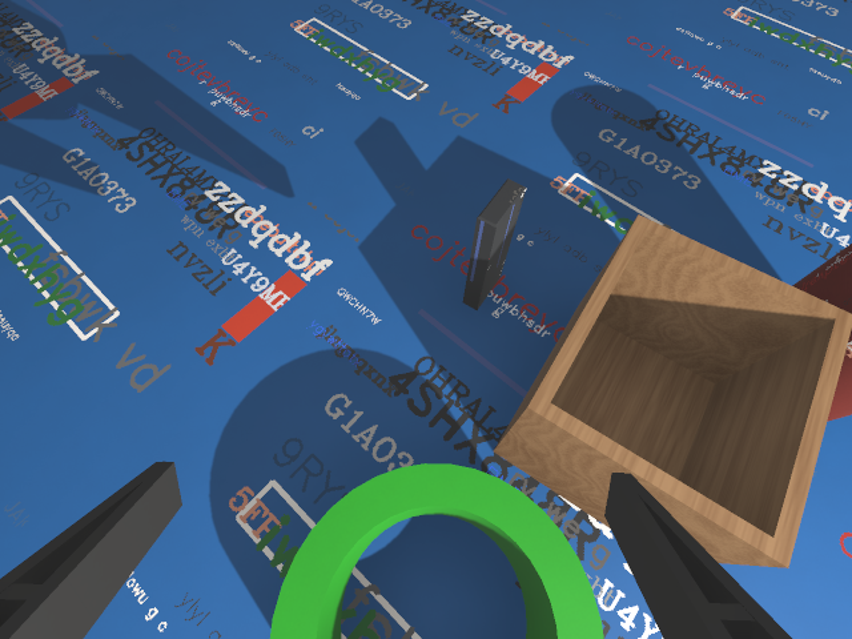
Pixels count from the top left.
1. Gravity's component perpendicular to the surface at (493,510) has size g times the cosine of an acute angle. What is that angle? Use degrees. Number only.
0
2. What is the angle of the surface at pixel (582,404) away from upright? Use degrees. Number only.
90
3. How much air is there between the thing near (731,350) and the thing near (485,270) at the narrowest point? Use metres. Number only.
0.045
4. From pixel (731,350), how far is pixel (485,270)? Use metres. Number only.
0.115
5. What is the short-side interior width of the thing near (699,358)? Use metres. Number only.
0.070
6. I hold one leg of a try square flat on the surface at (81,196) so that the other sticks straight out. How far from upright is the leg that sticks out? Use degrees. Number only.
0
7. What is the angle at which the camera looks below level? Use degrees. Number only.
63
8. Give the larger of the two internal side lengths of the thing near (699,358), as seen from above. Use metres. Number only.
0.084
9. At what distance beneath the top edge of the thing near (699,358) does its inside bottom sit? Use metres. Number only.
0.072
